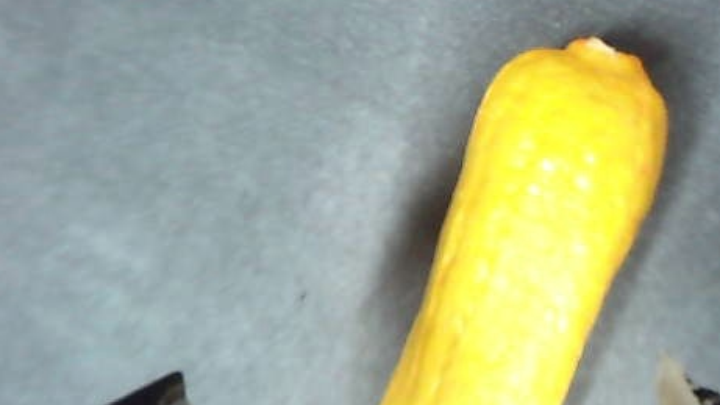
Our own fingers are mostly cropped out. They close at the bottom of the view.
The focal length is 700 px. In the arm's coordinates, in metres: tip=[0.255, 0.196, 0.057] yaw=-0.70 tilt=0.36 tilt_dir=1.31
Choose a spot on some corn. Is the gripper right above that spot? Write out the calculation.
Corn: pixel (520, 304)
Going straight down, the gripper lands at: (434, 385)
Error right in the image: about 0.017 m
Error up in the image: about 0.017 m
Image right, in the arm's axes = (cos(yaw), sin(yaw)) = (cos(-0.70), sin(-0.70)) = (0.765, -0.644)
Image up, in the arm's axes = (-sin(yaw), cos(yaw)) = (0.644, 0.765)
Move = error right * image right + error up * image up = 0.017 * (0.765, -0.644) + 0.017 * (0.644, 0.765) = (0.024, 0.002) m
Target = tip + move = (0.255, 0.196) + (0.024, 0.002) = (0.279, 0.198) m
Distance to move = sqrt(0.024^2 + 0.002^2) = 0.024 m
Lined up (within 0.02 m)? 0.024 >= 0.02, so no
